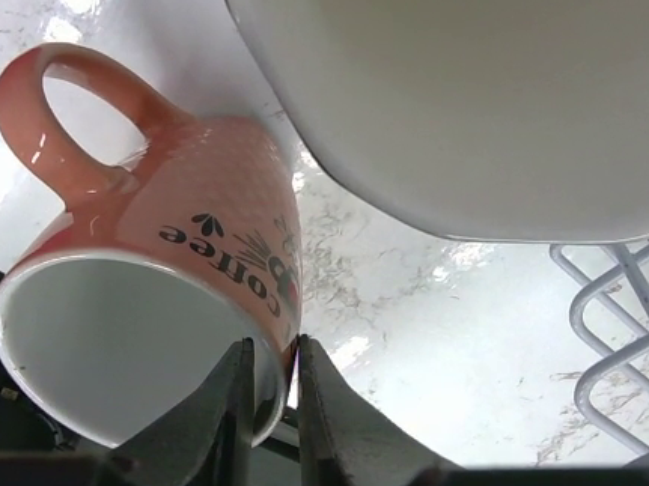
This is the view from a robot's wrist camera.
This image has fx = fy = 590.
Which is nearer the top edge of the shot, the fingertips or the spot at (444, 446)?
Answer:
The fingertips are nearer the top of the shot than the spot at (444, 446).
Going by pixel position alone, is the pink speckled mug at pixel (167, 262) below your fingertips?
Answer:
No.
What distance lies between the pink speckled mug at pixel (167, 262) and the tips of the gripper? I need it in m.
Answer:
Around 0.047 meters to the pink speckled mug at pixel (167, 262).
